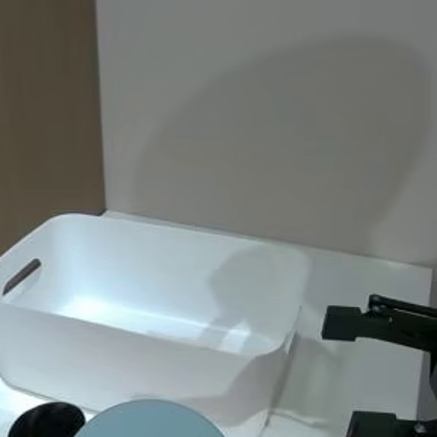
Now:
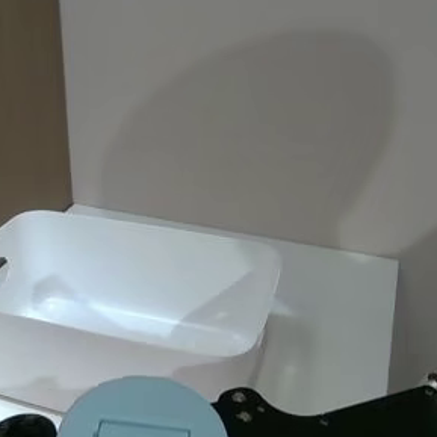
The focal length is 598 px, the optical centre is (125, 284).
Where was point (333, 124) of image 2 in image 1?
[366, 131]
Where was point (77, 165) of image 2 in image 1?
[111, 171]
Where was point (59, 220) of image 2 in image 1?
[93, 223]
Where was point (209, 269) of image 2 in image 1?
[239, 273]
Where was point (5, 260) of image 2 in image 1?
[39, 262]
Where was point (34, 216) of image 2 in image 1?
[68, 220]
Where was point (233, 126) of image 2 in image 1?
[266, 132]
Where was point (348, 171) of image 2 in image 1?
[381, 178]
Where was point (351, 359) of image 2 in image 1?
[381, 364]
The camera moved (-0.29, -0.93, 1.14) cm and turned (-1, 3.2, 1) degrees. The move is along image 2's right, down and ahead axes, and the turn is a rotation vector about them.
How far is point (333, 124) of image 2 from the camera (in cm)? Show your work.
In image 1: (366, 131)
Lens distortion: small
With the camera's turn undone = (366, 131) rotated by (1, -3.2, -1) degrees = (326, 119)
Shift in x = 326 − 333 = -7 px, too small to triangulate
Depth ≈ 73.5 cm
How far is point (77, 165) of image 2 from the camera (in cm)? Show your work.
In image 1: (111, 171)
Lens distortion: small
With the camera's turn undone = (111, 171) rotated by (1, -3.2, -1) degrees = (75, 160)
Shift in y = 160 − 165 = -5 px, too small to triangulate
Depth ≈ 91.5 cm
